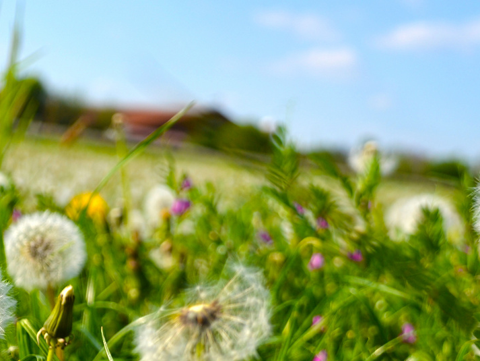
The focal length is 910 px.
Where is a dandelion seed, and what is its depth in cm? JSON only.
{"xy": [207, 326], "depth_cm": 25.7}
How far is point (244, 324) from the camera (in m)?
0.26
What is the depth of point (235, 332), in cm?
25.9
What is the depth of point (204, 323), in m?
0.26
